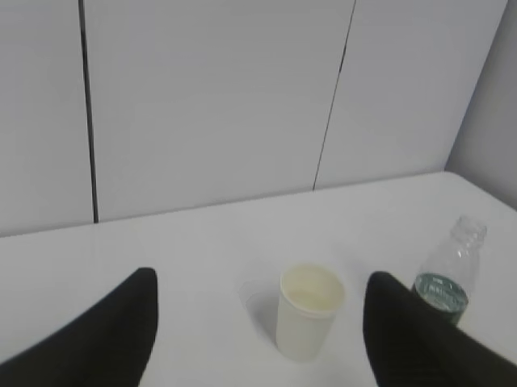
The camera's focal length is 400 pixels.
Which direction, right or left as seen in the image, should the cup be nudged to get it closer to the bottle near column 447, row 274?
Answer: right
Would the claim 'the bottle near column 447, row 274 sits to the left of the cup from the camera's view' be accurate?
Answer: no
